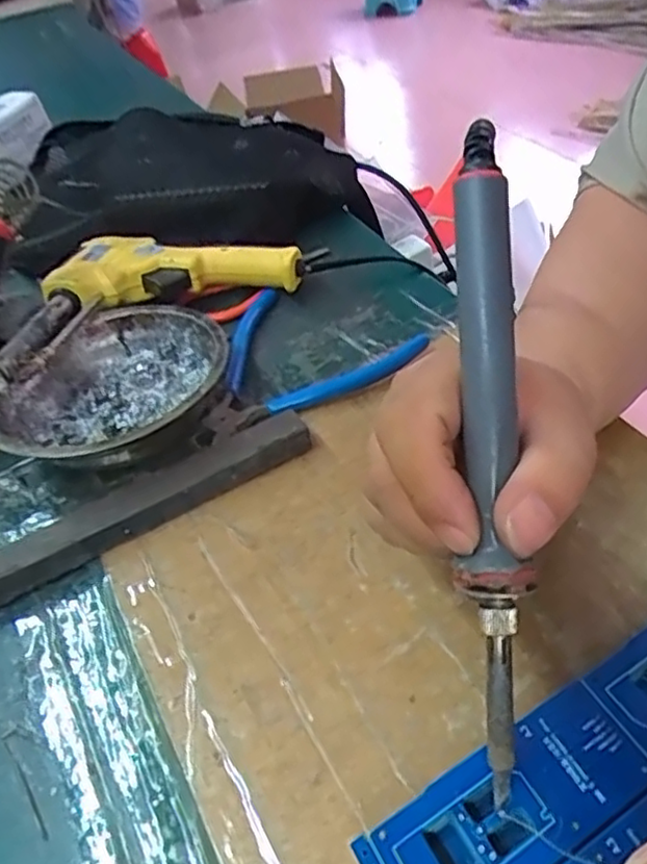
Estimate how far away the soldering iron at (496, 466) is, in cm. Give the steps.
Edge pixels: (501, 173), (496, 811)
Physical size across the line of sight ~ 20.5 cm
Size in the image = sqrt((501 - 496)**2 + (811 - 173)**2) = 638 px
Focal length ~ 680 px
Depth = focal length * physical size / size in the image = 680 * 20.5 / 638 = 21.8 cm
